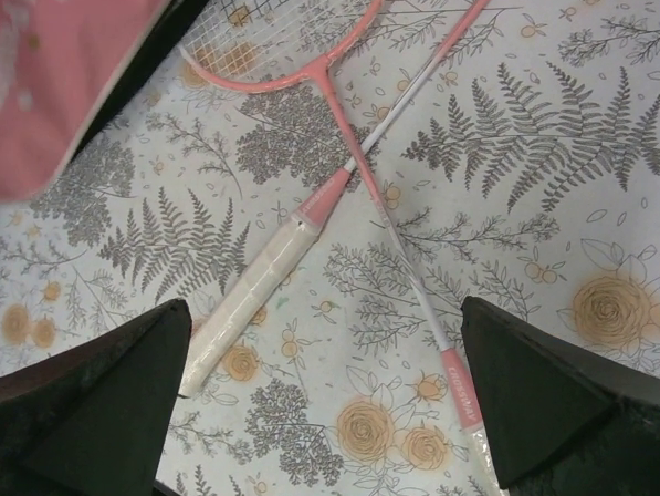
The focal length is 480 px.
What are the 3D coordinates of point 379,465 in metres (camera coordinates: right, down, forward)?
(0.033, 0.145, 0.318)

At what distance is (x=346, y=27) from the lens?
369 millimetres

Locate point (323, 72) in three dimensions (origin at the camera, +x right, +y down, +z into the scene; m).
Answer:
(-0.005, -0.130, 0.356)

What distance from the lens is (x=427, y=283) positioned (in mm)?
323

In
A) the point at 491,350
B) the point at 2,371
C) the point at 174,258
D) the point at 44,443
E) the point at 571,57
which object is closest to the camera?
the point at 44,443

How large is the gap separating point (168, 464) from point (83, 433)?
333 millimetres

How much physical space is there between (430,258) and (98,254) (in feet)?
0.977

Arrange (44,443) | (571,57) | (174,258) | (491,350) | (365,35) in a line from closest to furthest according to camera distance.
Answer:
(44,443) < (491,350) < (571,57) < (365,35) < (174,258)

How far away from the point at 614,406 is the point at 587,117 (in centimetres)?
27.9

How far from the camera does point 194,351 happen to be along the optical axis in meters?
0.353

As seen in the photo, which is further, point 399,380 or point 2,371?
point 2,371

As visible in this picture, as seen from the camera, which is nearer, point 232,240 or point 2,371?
point 232,240

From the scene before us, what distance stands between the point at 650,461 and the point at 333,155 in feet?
1.035

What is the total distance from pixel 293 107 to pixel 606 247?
0.241 m

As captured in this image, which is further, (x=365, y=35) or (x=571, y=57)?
(x=365, y=35)

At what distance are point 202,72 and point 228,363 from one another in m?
0.248

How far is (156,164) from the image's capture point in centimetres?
42.0

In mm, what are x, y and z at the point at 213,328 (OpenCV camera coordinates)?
(-86, 59, 352)

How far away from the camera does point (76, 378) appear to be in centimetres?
8.6

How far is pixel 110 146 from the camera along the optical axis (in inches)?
17.47

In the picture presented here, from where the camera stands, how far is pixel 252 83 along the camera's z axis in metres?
0.386

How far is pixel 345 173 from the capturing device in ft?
1.116

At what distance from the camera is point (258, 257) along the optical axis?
0.349 metres
